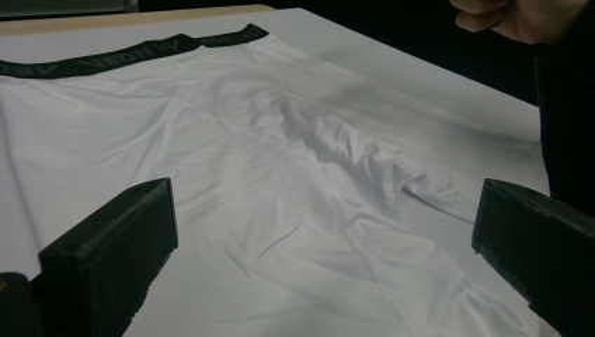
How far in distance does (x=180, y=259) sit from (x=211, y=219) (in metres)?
0.032

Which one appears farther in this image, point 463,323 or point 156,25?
point 156,25

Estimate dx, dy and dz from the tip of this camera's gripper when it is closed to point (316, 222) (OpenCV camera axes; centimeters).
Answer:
(0.3, 2.9, 9.3)

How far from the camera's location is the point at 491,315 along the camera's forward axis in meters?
0.181

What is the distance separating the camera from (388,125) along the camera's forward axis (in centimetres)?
33.6

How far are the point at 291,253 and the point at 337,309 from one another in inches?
1.62

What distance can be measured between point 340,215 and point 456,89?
37.5 centimetres

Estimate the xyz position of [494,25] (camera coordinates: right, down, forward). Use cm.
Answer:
(20.2, -14.7, 31.0)

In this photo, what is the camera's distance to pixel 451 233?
9.09 inches

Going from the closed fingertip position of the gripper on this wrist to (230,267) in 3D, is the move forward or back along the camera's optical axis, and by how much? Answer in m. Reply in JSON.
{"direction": "forward", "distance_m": 0.056}

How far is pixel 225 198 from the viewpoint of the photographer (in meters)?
0.205

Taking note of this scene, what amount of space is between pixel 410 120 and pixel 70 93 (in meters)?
0.339

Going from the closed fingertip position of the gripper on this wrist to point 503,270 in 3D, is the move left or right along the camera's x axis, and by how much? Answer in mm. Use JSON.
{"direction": "right", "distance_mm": 43}

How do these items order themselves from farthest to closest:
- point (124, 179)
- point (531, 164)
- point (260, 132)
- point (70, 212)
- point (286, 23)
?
point (286, 23), point (531, 164), point (260, 132), point (124, 179), point (70, 212)

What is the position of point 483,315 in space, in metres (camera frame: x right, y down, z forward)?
(0.110, 0.087, 0.179)

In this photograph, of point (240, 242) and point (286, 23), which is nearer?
point (240, 242)

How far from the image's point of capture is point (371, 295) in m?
0.175

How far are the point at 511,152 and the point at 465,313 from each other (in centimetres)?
25.5

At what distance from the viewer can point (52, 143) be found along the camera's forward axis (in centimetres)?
20.7

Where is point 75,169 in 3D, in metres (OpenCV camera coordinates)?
(-0.144, 0.000, 0.195)

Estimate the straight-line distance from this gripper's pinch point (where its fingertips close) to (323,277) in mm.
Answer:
85

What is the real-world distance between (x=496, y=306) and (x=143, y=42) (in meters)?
0.401

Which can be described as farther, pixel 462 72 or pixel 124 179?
pixel 462 72

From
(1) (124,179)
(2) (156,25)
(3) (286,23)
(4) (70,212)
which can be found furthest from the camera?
(3) (286,23)

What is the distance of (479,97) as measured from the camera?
47.3 centimetres

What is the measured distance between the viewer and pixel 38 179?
184 mm

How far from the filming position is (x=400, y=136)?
323 mm
